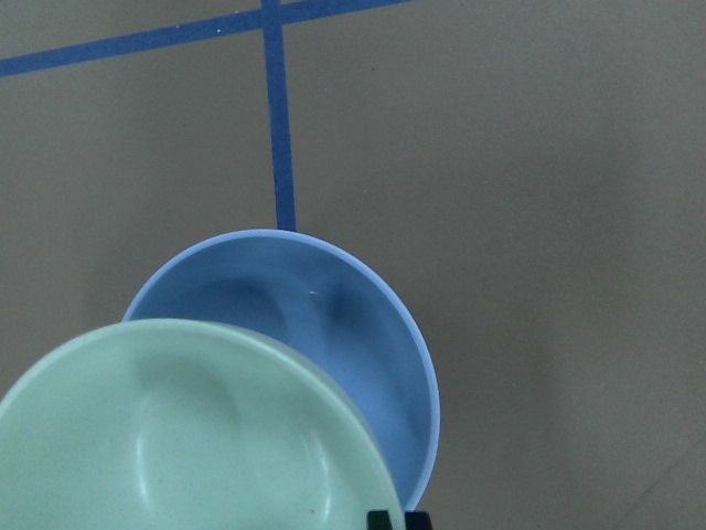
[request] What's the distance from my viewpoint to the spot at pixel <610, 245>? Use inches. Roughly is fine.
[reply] approx. 9 inches
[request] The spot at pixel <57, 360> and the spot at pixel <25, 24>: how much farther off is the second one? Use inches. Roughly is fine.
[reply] approx. 5 inches
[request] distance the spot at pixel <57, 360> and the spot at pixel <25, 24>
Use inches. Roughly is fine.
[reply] approx. 9 inches
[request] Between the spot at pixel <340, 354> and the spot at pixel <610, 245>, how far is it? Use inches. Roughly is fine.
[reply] approx. 5 inches
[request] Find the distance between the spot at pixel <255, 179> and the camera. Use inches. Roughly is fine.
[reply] approx. 10 inches
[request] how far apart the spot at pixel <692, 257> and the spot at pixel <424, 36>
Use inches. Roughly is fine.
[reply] approx. 6 inches
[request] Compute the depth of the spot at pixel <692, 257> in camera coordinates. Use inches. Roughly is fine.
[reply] approx. 8 inches
